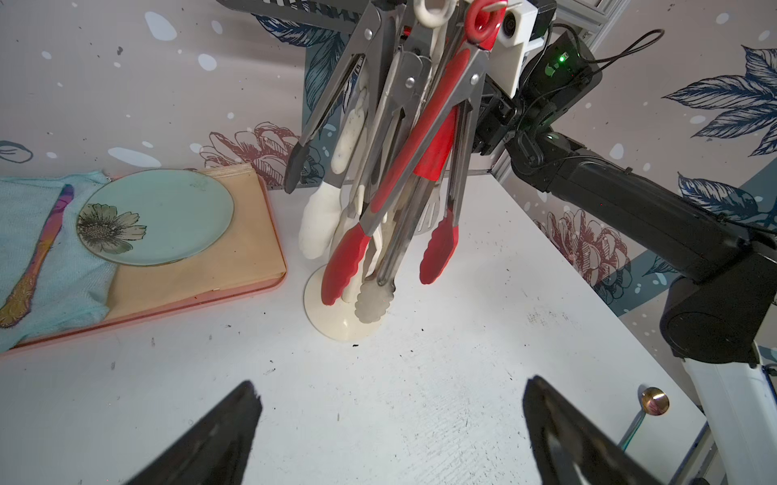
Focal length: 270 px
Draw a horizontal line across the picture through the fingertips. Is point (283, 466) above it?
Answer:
No.
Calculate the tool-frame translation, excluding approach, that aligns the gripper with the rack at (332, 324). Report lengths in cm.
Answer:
Shift 8.5 cm left and 22.0 cm down.
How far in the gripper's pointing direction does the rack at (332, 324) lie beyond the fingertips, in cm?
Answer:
Looks like 26.3 cm.
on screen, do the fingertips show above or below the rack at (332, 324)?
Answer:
The fingertips appear below the rack at (332, 324) in the picture.
